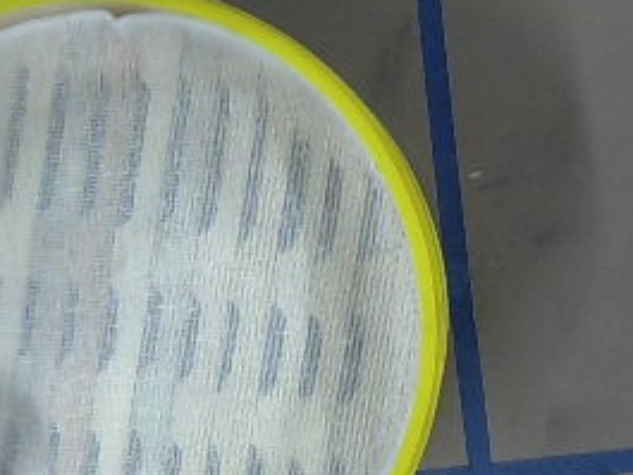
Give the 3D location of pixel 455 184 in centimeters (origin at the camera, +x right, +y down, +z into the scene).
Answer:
(5.8, -2.2, 46.1)

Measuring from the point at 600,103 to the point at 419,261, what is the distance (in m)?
0.160

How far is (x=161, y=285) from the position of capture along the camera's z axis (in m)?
0.384

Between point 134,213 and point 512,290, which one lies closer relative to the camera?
point 134,213

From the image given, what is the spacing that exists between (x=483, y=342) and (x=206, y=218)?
0.143m

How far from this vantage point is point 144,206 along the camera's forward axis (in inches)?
15.06

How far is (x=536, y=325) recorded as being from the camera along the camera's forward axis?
0.459 metres

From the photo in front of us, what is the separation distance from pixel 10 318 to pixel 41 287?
0.049ft

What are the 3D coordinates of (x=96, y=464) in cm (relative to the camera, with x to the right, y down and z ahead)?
(-7.3, 7.6, 39.0)

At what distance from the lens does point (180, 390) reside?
38.5 centimetres

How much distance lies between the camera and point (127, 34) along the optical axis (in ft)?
1.221

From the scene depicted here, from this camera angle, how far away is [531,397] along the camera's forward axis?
18.11 inches

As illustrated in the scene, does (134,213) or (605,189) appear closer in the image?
(134,213)

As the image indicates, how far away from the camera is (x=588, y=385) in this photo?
457 mm

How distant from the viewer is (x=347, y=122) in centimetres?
36.7

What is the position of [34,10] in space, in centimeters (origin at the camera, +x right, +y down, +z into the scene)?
(-8.8, -7.2, 35.3)

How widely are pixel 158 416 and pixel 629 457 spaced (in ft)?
0.647

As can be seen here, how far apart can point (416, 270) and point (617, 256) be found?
0.151 metres

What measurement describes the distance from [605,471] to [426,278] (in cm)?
17.0

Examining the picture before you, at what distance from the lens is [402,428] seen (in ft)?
1.221
